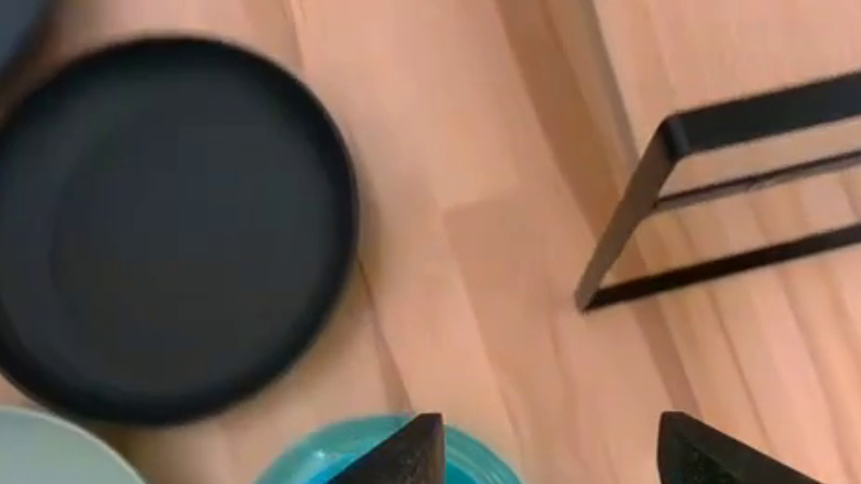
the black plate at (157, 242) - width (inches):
7.6
